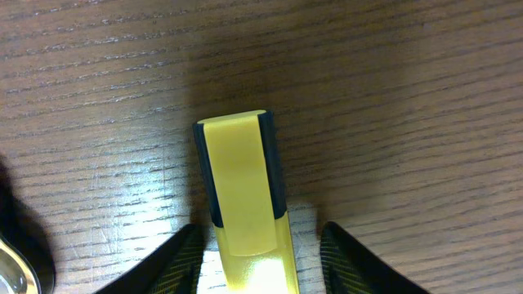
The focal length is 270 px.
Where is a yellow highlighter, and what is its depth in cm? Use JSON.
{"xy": [234, 137], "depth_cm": 7.1}
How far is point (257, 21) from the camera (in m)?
0.08
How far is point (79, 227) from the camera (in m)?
0.10
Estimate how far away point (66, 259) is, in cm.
9.8
